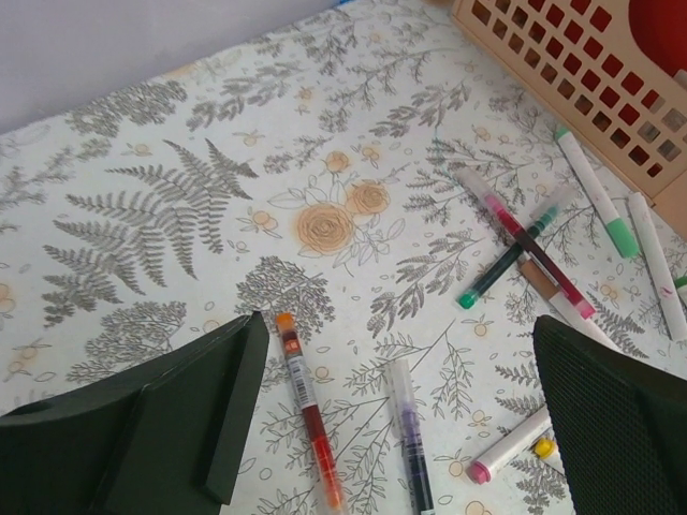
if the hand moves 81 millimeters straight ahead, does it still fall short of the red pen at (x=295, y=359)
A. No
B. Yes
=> A
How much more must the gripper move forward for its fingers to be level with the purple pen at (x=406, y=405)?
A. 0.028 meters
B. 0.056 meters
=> A
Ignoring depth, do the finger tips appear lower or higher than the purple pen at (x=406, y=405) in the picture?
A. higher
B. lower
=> A
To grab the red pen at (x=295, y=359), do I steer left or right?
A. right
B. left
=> B
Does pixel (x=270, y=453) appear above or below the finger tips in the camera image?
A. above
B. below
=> B
